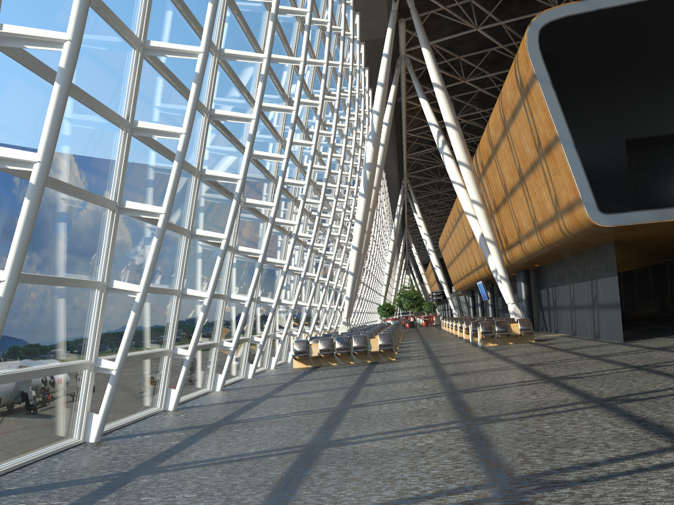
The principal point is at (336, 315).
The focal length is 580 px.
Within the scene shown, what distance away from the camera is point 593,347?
16315 mm

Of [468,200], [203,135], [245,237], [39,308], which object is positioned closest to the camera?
[39,308]

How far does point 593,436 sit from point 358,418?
322cm

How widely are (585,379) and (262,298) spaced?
29.3 ft

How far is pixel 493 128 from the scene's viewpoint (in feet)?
64.6

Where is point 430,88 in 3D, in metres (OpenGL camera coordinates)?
(6.41, 15.54, -39.68)

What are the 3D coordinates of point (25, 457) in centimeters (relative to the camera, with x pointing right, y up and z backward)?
(-377, -173, -703)

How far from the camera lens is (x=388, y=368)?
606 inches

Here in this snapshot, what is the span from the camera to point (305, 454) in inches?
243

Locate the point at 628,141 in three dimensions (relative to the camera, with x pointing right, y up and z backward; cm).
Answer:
(991, 592, -1969)

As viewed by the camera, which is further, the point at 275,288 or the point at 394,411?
the point at 275,288

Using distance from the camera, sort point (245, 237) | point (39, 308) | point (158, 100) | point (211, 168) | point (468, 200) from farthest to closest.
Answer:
1. point (468, 200)
2. point (245, 237)
3. point (211, 168)
4. point (158, 100)
5. point (39, 308)

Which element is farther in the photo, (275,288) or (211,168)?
(275,288)

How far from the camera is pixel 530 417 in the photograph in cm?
708

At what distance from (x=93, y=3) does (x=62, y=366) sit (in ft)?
14.5

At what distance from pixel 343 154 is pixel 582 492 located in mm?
18523

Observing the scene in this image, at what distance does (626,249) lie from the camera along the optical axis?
21.0m

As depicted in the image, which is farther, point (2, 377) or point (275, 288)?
point (275, 288)

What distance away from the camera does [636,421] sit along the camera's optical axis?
6.35 meters

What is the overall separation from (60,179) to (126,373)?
11.6 ft

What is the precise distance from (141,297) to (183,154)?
6.71 feet

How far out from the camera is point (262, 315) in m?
17.4

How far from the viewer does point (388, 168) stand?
164ft
